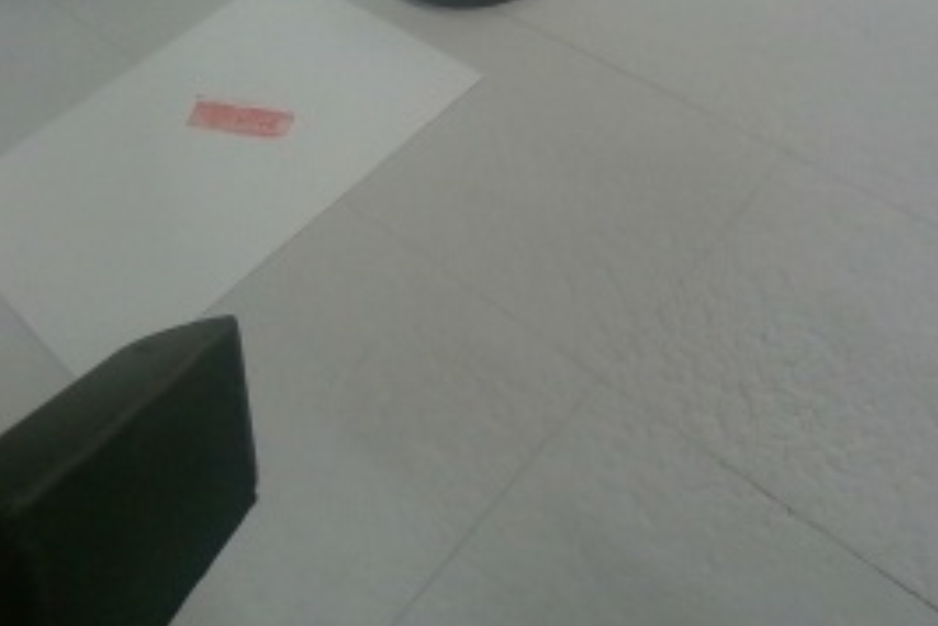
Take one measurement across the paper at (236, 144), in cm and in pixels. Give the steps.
Real size ≈ 14.7 cm
Opposite edges: (9, 295), (405, 32)
Size in the image = √((405 - 9)² + (295 - 32)²) = 475 px
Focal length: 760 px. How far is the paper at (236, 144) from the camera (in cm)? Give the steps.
Depth = focal length × real size / size in the image = 760 × 14.7 / 475 = 23.5 cm
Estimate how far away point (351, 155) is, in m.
0.236
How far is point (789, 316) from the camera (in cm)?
19.7
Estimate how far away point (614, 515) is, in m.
0.174
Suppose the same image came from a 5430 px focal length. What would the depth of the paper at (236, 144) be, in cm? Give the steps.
Depth = focal length × real size / size in the image = 5430 × 14.7 / 475 = 168.0 cm
